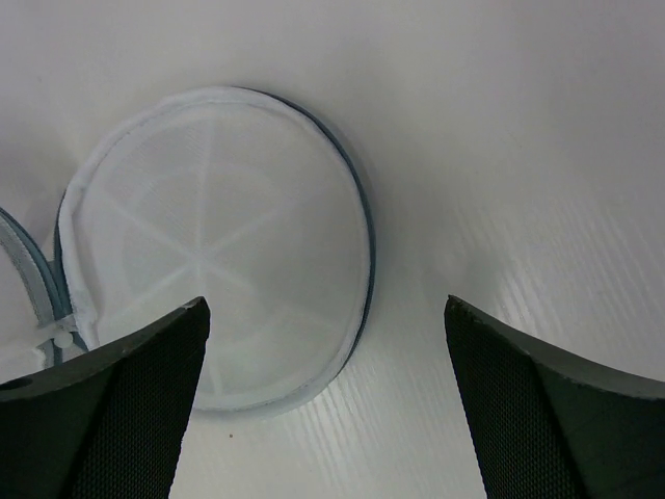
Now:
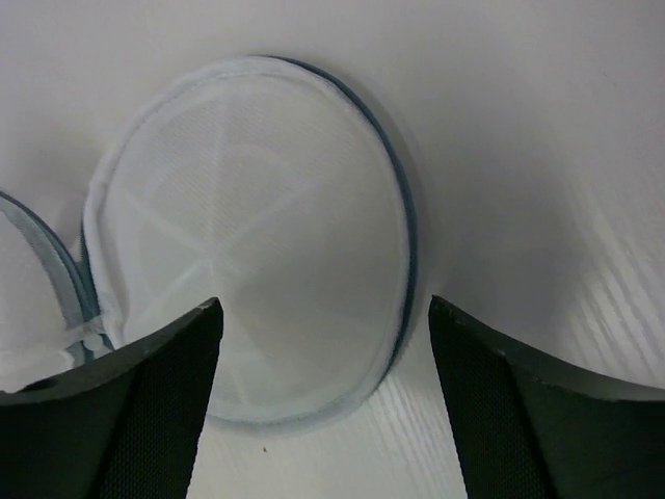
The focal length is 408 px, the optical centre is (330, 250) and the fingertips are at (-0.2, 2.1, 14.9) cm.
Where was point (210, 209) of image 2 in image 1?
[196, 218]
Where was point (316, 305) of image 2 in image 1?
[290, 305]
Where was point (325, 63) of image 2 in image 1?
[302, 101]
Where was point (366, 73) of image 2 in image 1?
[335, 112]
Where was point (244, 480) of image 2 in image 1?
[210, 465]
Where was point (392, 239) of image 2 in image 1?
[356, 251]
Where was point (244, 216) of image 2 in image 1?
[230, 226]
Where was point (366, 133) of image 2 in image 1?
[338, 164]
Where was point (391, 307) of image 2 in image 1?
[354, 306]
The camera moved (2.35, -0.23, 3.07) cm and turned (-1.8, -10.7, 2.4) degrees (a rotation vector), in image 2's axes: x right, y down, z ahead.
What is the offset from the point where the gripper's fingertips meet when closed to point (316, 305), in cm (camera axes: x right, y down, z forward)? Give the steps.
Same point in image 1: (290, 305)
Lens distortion: small
Corrected for the turn = (290, 305) rotated by (1.8, 10.7, -2.4) degrees = (368, 292)
Parallax in x = 368 - 316 = 52 px
Pixels from centre = 368 - 330 = 38 px
Depth = (focal length * move right - pixels from centre * move ahead) / parallax = (408 * 2.35 - 38 * 3.07) / 52 = (958.8 - 116.66) / 52 = 842.14 / 52 = 16.2 cm
Right of the camera = (x - centre x) * depth / focal length = (316 - 330) * 16.2 / 408 = -0.6 cm
Down from the camera = (y - centre y) * depth / focal length = (305 - 250) * 16.2 / 408 = 2.2 cm
Offset = (right, down, depth) - fingertips = (-0.6, 2.2, 16.2) - (-0.2, 2.1, 14.9) = (-0.4, 0.1, 1.3) cm
Between the fingers? maybe
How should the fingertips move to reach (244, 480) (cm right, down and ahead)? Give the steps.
Same point in image 1: (210, 465)
Lens distortion: small
Corrected for the turn = (210, 465) rotated by (1.8, 10.7, -2.4) degrees = (299, 445)
Parallax in x = 299 - 244 = 55 px
Pixels from centre = 299 - 330 = -31 px
Depth = (focal length * move right - pixels from centre * move ahead) / parallax = (408 * 2.35 - (-31) * 3.07) / 55 = (958.8 - (-95.17)) / 55 = 1053.97 / 55 = 19.2 cm
Right of the camera: about -4.1 cm
Down from the camera: about 11.0 cm
Offset = (right, down, depth) - fingertips = (-4.1, 11.0, 19.2) - (-0.2, 2.1, 14.9) = (-3.9, 8.9, 4.3) cm
Between the fingers? no
